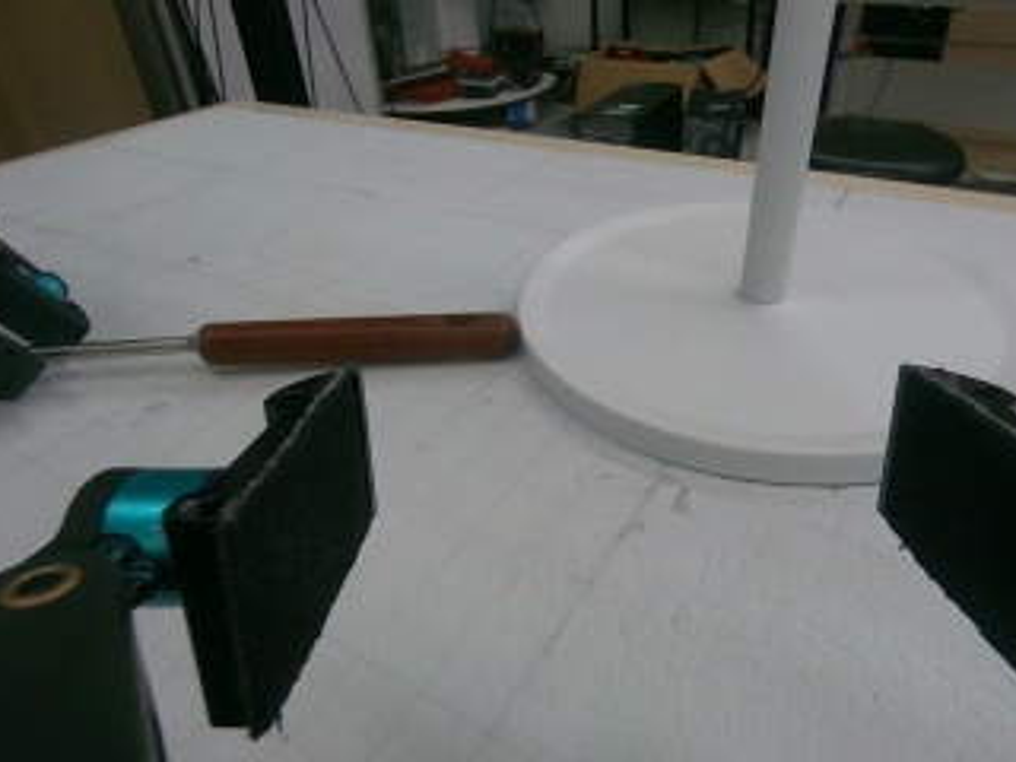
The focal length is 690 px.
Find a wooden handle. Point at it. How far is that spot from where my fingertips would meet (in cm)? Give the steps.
Where the fingertips would meet: at (609, 420), depth ≈ 11.2 cm
Wooden handle: at (404, 338), depth ≈ 27.1 cm
Ahead = object depth − fingertip depth = 27.1 − 11.2 = 15.9 cm
Right of the fingertips ≈ -6.8 cm
Down from the fingertips ≈ -2.3 cm
Total distance = √(ahead² + right² + down²) = √(15.9² + (-6.8)² + (-2.3)²) = 17.4 cm
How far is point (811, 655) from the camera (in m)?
0.17
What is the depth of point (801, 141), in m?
0.25
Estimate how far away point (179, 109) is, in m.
2.04
